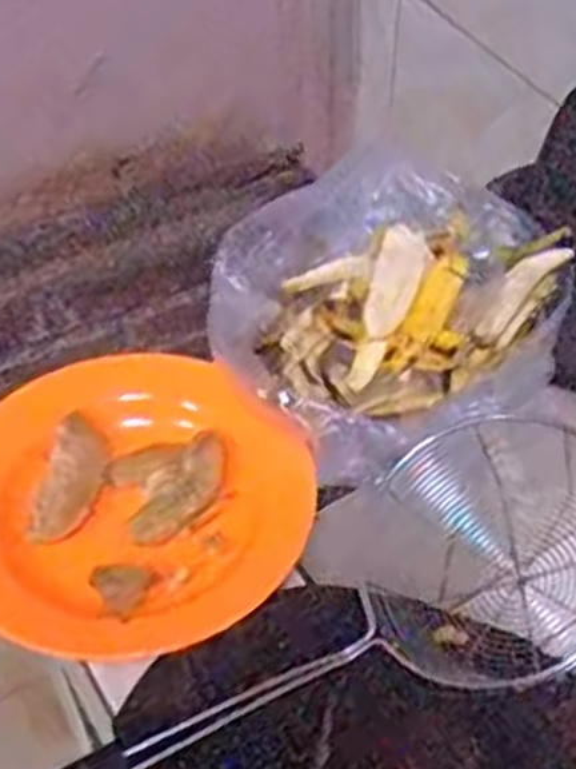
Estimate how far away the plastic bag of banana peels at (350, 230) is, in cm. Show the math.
Edge pixels: (255, 389), (530, 218)
Actual span ≈ 21.0 cm
Apparent span = √((530 - 255)² + (389 - 218)²) = 324 px
Focal length ≈ 1020 px
Depth = focal length × actual span / apparent span = 1020 × 21.0 / 324 = 66.1 cm
